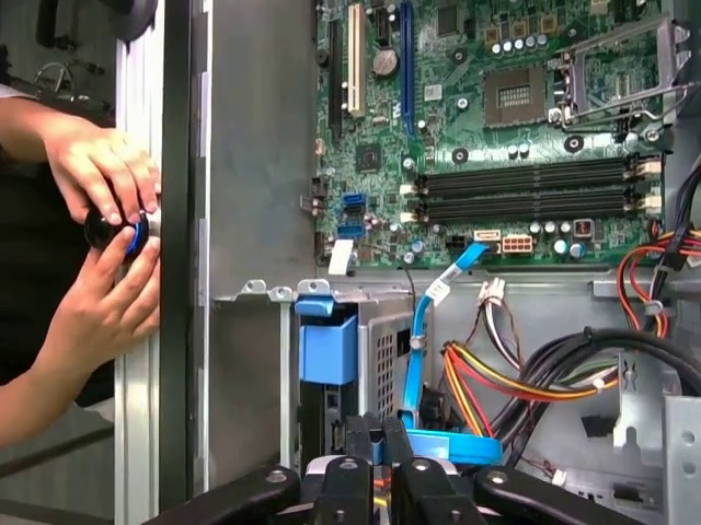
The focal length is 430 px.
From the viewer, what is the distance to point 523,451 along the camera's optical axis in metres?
0.297

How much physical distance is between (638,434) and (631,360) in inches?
1.59

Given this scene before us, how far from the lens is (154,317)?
0.447m

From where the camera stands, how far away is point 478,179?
1.015 feet

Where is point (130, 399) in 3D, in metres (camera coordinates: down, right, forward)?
(0.147, -0.245, 0.479)

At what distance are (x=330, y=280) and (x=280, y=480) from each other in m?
0.273

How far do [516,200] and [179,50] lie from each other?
0.743 ft

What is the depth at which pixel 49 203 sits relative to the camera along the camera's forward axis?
0.651 meters

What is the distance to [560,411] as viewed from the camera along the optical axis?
30.3 centimetres

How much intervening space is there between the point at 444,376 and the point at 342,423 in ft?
0.451

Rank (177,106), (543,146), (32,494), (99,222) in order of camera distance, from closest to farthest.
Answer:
(177,106), (543,146), (99,222), (32,494)

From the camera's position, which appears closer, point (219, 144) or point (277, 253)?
point (219, 144)

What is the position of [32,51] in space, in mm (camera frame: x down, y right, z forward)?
(-933, -1371, 1846)

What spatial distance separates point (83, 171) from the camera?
41.4cm

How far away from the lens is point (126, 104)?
1.619 ft

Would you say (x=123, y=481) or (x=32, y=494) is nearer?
(x=123, y=481)

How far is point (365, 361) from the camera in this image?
0.680ft

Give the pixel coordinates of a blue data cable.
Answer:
(415, 339)
